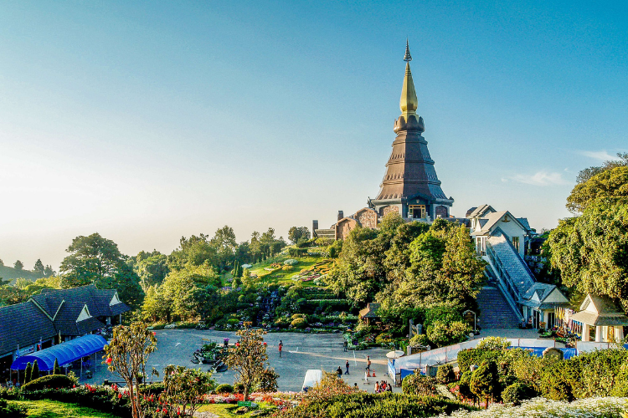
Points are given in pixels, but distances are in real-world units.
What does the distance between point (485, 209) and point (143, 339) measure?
3753cm

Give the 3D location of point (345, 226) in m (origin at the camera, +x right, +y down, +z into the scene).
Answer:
(4.19, 2.29, 56.56)

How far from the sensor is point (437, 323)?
2445 centimetres

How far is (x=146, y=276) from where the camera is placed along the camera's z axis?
63.5 metres

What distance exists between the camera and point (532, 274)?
104ft

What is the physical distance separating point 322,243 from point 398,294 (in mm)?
27688

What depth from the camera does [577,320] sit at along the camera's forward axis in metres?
23.4

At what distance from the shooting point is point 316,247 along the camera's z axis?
56406 mm

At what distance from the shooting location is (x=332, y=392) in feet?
45.2

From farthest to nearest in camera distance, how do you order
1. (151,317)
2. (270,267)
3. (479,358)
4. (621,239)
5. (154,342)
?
(270,267)
(151,317)
(621,239)
(479,358)
(154,342)

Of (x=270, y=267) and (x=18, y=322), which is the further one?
(x=270, y=267)

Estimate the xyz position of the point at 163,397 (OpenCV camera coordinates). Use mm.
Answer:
(-4222, 5303, 11914)

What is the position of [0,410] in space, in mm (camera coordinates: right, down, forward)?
(-9316, 6007, 12602)

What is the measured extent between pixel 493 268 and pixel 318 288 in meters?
15.4

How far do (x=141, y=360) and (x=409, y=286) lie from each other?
21697 millimetres

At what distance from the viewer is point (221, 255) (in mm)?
61406

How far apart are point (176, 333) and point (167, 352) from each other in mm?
5812

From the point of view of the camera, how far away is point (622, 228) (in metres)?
22.5

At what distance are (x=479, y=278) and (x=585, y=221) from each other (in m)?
6.97

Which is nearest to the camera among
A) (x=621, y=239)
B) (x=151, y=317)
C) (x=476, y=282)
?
(x=621, y=239)

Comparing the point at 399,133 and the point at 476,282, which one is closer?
the point at 476,282

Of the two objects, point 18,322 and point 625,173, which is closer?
point 18,322

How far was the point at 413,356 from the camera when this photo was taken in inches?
800
